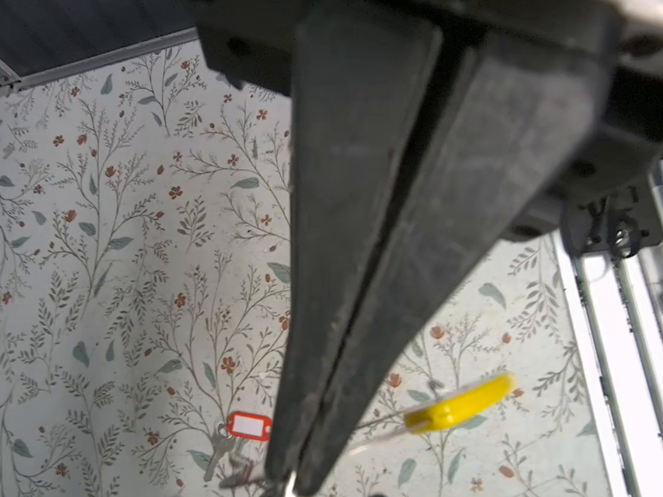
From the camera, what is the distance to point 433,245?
66 millimetres

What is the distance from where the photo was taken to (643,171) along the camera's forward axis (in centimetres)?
9.6

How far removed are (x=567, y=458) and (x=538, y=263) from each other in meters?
0.154

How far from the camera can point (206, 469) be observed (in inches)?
14.32

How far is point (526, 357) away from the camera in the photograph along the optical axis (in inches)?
14.55

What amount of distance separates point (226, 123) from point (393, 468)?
40.0 cm

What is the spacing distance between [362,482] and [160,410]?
0.699 ft

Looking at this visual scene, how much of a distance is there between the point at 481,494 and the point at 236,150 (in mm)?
408

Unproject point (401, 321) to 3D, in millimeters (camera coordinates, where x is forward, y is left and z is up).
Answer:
(68, -11, -12)

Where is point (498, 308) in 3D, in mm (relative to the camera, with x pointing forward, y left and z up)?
(386, -147, -53)

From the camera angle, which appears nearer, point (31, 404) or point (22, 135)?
point (31, 404)

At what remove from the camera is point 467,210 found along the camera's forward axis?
0.065m

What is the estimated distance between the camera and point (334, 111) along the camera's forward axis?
0.210 ft

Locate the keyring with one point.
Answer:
(249, 427)

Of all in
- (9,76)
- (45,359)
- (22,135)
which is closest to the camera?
(45,359)

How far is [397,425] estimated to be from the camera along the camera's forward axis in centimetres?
36.1

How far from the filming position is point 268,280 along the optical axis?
420 millimetres

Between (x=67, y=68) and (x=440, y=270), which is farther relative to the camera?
(x=67, y=68)
